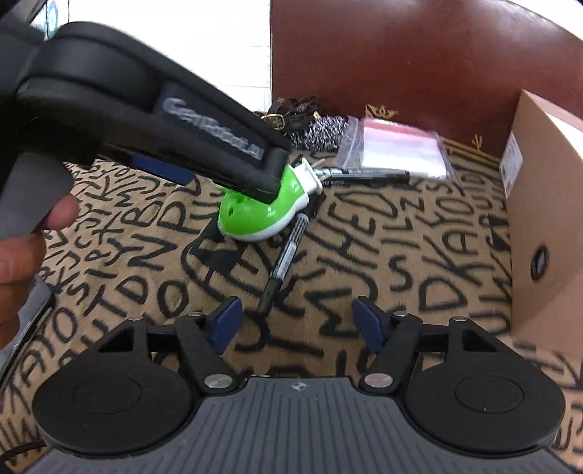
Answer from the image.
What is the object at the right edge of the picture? It is a brown box that looks like cardboard.
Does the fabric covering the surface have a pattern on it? Yes, the fabric has a pattern on it.
What's the additional depth of the surface at (341, 92) compared with the spot at (286, 255)? Tell me briefly. About 168 mm further away.
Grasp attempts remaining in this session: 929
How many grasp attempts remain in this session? 929 grasp attempts
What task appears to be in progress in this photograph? A gripper appears to be handling items on a cloth-covered surface.
